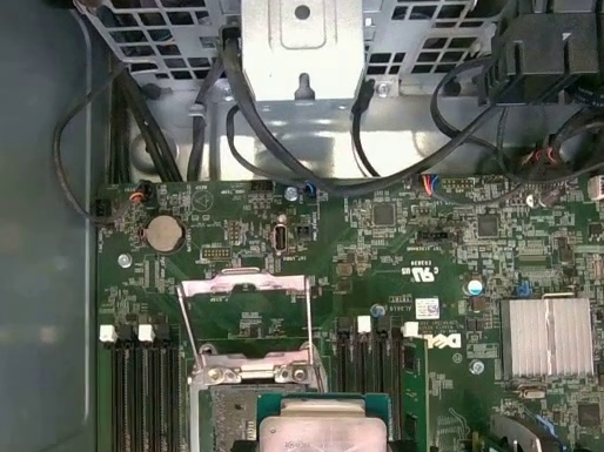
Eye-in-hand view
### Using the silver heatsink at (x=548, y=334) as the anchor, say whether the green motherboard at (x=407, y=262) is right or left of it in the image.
left

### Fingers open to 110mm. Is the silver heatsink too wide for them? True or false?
false

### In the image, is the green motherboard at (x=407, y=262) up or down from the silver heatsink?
up

